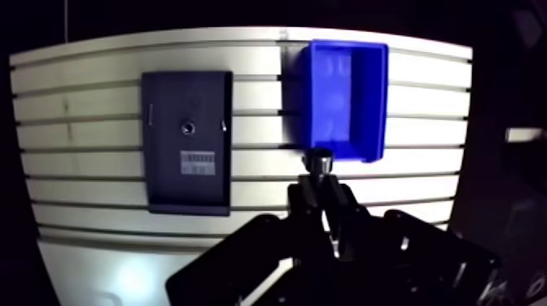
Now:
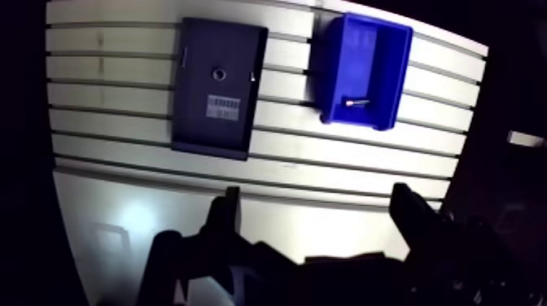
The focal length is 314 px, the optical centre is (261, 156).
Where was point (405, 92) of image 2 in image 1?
[390, 115]
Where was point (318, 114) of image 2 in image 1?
[300, 155]
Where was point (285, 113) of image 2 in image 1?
[264, 160]
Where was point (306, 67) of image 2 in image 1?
[280, 107]
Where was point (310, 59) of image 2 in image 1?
[283, 98]
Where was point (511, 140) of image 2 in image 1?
[509, 138]
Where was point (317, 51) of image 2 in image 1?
[290, 88]
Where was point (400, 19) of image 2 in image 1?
[373, 37]
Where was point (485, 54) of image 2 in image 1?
[470, 56]
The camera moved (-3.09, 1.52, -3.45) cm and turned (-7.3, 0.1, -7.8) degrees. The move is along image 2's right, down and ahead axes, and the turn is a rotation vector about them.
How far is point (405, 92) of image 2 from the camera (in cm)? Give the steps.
Match in image 1: (390, 115)
Lens distortion: too large to triangulate
Estimated depth ≈ 48.6 cm
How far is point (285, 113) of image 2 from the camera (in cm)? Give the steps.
Match in image 1: (264, 160)
Lens distortion: small
Without the rotation = (264, 160) rotated by (7.3, -0.1, 7.8) degrees = (266, 120)
Disparity in x = 266 - 285 = -19 px
Pixels from centre = 266 - 261 = 5 px
Depth = (focal length * move right - pixels from centre * move ahead) / disparity = (314 * (-3.09) - 5 * (-3.45)) / (-19) = (-970.26 - (-17.25)) / (-19) = -953.01 / (-19) = 50.2 cm
